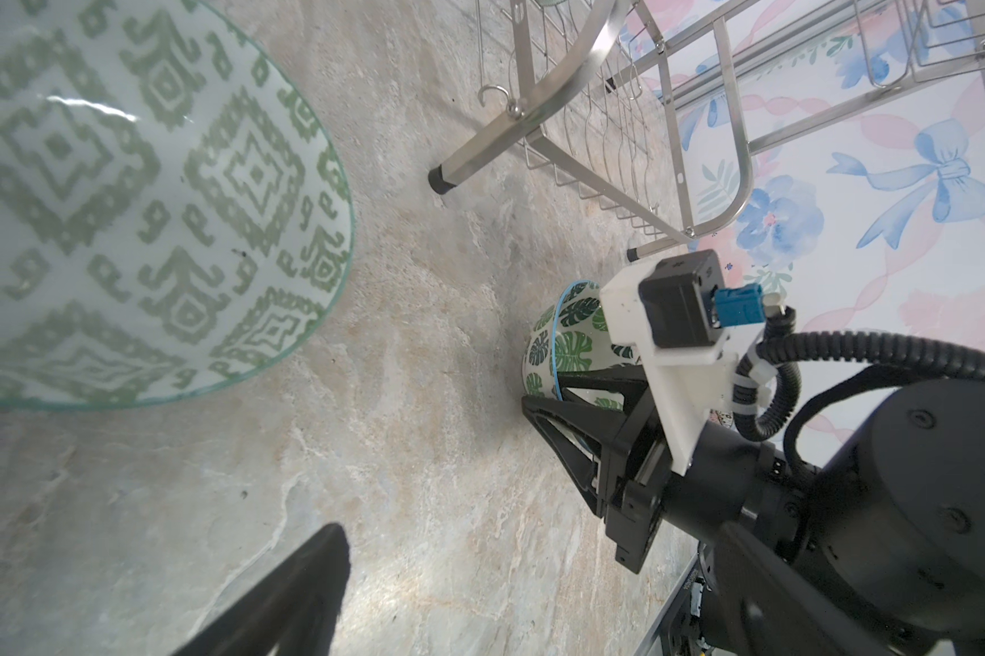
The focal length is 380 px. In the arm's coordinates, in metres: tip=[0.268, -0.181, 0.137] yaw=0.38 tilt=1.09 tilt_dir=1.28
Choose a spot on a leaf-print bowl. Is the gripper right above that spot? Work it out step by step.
Leaf-print bowl: at (176, 206)
Where the gripper would land: (314, 504)
Offset right in the picture ≈ -0.070 m
Offset up in the picture ≈ 0.105 m
Picture right, in the arm's axes = (cos(yaw), sin(yaw)) = (cos(0.38), sin(0.38)) = (0.929, 0.371)
Picture up, in the arm's axes = (-sin(yaw), cos(yaw)) = (-0.371, 0.929)
Move = offset right × picture right + offset up × picture up = -0.070 × (0.929, 0.371) + 0.105 × (-0.371, 0.929) = (-0.104, 0.072) m
New position = tip + move = (0.268, -0.181) + (-0.104, 0.072) = (0.164, -0.109) m
Distance to move = √((-0.104)² + 0.072²) = 0.126 m
Lined up (within 0.02 m)? 0.126 ≥ 0.02, so no
